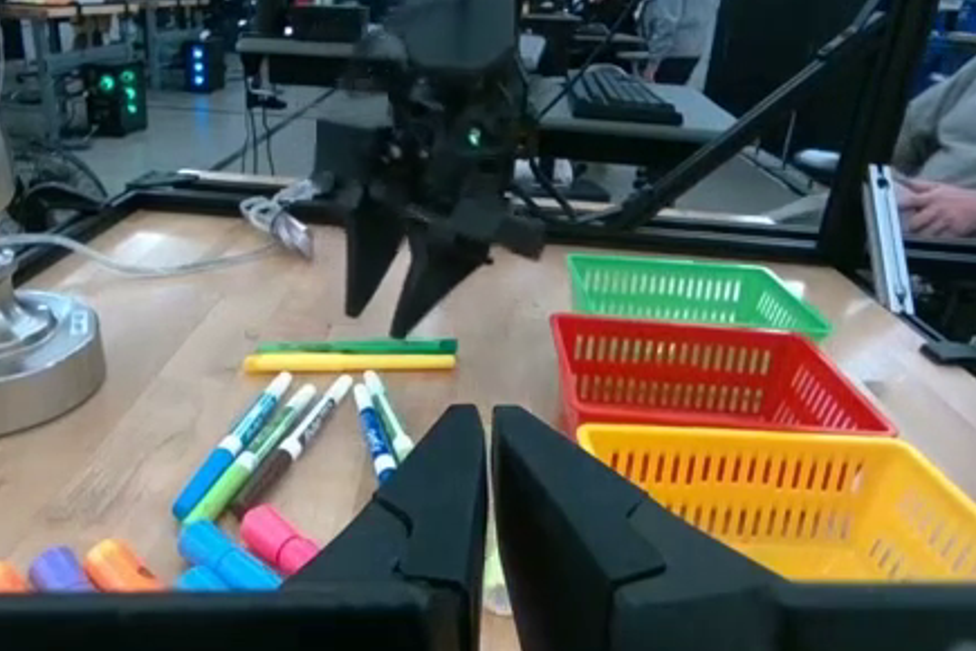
Question: Tell me whether the orange marker @ (120, 573) is left or right of the end effector.
(A) right
(B) left
Answer: B

Question: For a student exercise: find the displacement, in the gripper frame, from the fingertips to the green marker @ (214, 501).
(A) 103 mm to the right; 146 mm down; 188 mm forward
(B) 103 mm to the left; 146 mm up; 188 mm forward
(C) 103 mm to the right; 146 mm up; 188 mm forward
(D) 103 mm to the left; 146 mm down; 188 mm forward
Answer: D

Question: Looking down the gripper's axis, how far ahead of the tips is the orange marker @ (120, 573)?
(A) 136 mm
(B) 544 mm
(C) 272 mm
(D) 1089 mm
Answer: A

